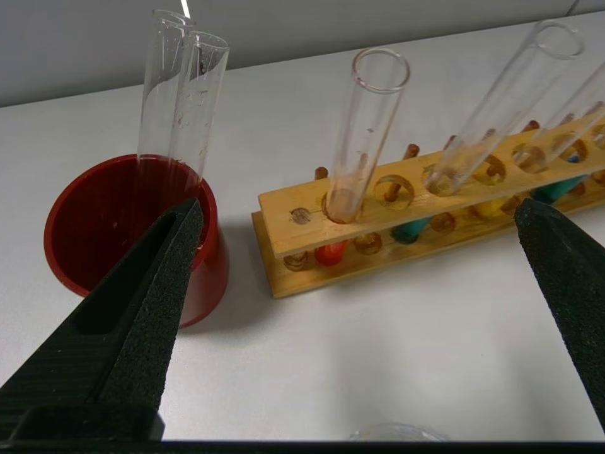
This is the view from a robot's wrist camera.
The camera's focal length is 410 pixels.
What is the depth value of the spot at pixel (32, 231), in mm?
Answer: around 300 mm
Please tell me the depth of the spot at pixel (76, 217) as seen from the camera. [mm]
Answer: around 217 mm
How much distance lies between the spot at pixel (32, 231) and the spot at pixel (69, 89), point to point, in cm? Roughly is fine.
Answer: around 13 cm
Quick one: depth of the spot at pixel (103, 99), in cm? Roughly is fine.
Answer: around 35 cm
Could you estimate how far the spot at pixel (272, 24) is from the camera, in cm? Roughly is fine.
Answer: around 35 cm
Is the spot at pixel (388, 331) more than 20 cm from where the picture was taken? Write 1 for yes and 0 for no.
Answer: 1
